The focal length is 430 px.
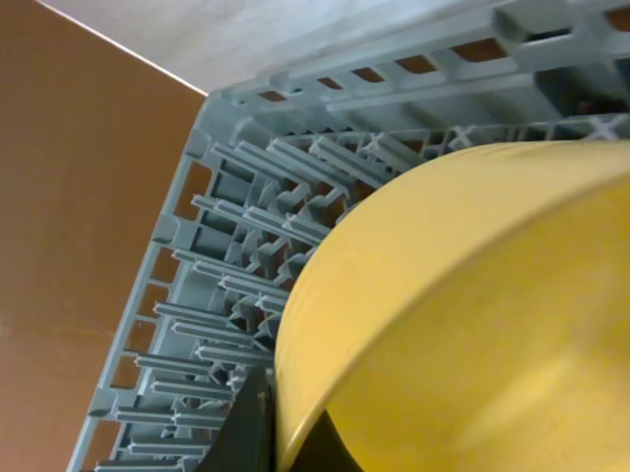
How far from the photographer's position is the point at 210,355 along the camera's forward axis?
1.314ft

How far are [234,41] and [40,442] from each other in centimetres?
64.1

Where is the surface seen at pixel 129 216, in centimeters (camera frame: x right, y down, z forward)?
(-29.1, -3.0, 64.8)

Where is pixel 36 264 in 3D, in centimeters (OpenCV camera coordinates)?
(-39.8, 4.0, 57.8)

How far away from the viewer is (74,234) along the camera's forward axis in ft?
1.981

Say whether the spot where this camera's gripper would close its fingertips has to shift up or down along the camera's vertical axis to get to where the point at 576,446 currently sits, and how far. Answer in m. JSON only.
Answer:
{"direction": "down", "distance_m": 0.030}

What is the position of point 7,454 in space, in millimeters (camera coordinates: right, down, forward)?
(-451, 321, 587)

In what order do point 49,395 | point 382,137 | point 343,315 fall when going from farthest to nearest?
1. point 49,395
2. point 382,137
3. point 343,315

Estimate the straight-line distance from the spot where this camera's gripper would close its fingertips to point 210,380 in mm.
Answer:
373

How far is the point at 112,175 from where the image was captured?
626 mm

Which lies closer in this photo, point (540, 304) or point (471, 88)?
point (540, 304)

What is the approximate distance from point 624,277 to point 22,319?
687mm

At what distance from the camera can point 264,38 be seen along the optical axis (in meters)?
0.444

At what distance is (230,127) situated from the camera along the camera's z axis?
46.3 centimetres

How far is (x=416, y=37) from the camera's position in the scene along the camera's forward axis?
0.243m

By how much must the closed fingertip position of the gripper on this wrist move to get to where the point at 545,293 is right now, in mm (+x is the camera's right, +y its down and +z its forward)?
(73, -18, 31)

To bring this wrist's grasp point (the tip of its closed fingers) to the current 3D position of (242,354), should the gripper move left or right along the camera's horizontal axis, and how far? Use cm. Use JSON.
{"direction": "left", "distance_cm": 5.9}

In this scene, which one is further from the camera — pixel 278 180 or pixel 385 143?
pixel 278 180

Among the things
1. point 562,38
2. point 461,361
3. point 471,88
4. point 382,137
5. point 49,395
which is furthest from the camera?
point 49,395

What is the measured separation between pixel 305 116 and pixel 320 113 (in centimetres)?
2.3

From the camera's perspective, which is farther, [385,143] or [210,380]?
[210,380]

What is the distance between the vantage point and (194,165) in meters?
0.455

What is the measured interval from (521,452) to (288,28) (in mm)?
390

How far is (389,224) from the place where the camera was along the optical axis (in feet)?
0.300

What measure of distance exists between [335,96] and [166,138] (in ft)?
1.373

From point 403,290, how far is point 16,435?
74.8 centimetres

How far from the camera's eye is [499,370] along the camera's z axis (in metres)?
0.138
